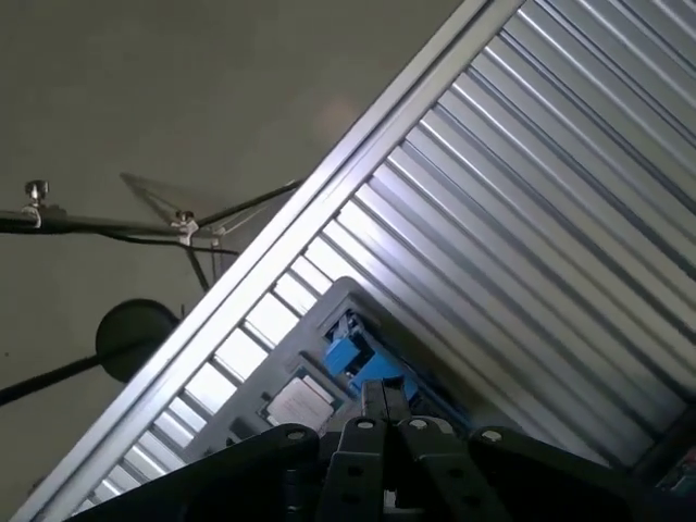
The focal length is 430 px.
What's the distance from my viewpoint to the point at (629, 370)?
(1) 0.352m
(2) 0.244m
1

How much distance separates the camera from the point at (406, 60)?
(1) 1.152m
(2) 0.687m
1

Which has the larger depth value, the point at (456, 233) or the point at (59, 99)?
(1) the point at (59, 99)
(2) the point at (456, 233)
1

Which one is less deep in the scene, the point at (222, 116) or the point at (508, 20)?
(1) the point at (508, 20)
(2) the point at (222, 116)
1

